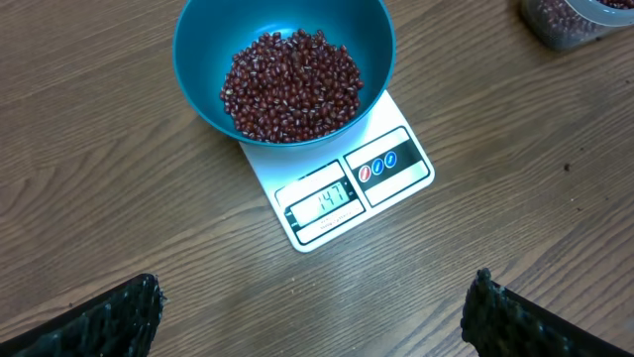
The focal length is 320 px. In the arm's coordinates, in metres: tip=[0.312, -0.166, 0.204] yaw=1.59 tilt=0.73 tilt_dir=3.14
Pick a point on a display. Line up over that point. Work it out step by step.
Display: at (329, 198)
Where the gripper would land: (311, 277)
Offset right in the picture ≈ 0.015 m
Offset up in the picture ≈ 0.071 m
Picture right, in the arm's axes = (cos(yaw), sin(yaw)) = (cos(1.59), sin(1.59)) = (-0.019, 1.000)
Picture up, in the arm's axes = (-sin(yaw), cos(yaw)) = (-1.000, -0.019)
Move = offset right × picture right + offset up × picture up = 0.015 × (-0.019, 1.000) + 0.071 × (-1.000, -0.019) = (-0.071, 0.014) m
Target = tip + move = (0.312, -0.166) + (-0.071, 0.014) = (0.241, -0.152) m
Distance to move = √((-0.071)² + 0.014²) = 0.072 m
Lined up before moving (within 0.02 m)? 0.072 ≥ 0.02, so no
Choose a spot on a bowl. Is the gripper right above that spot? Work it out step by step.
Bowl: at (221, 25)
Where the gripper would land: (311, 277)
Offset right in the picture ≈ -0.082 m
Offset up in the picture ≈ 0.213 m
Picture right, in the arm's axes = (cos(yaw), sin(yaw)) = (cos(1.59), sin(1.59)) = (-0.019, 1.000)
Picture up, in the arm's axes = (-sin(yaw), cos(yaw)) = (-1.000, -0.019)
Move = offset right × picture right + offset up × picture up = -0.082 × (-0.019, 1.000) + 0.213 × (-1.000, -0.019) = (-0.211, -0.086) m
Target = tip + move = (0.312, -0.166) + (-0.211, -0.086) = (0.101, -0.252) m
Distance to move = √((-0.211)² + (-0.086)²) = 0.228 m
Lined up (within 0.02 m)? 0.228 ≥ 0.02, so no
